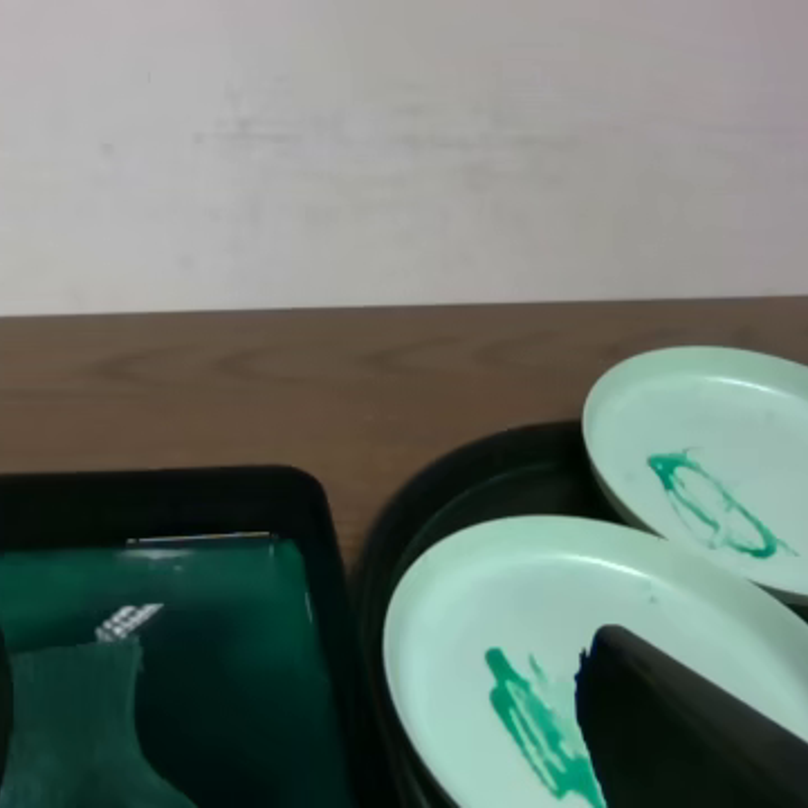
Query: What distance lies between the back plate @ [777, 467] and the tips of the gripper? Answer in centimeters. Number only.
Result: 41.0
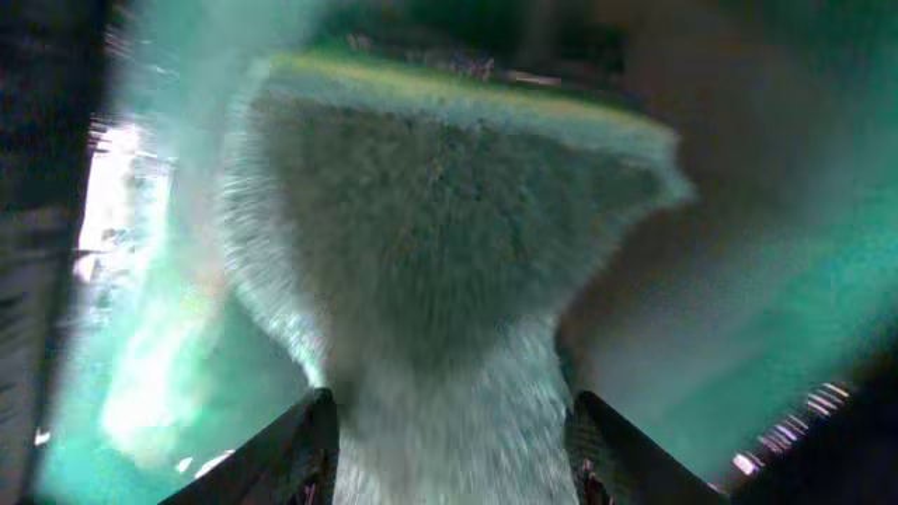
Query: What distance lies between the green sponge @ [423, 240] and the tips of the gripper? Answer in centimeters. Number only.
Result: 3.7
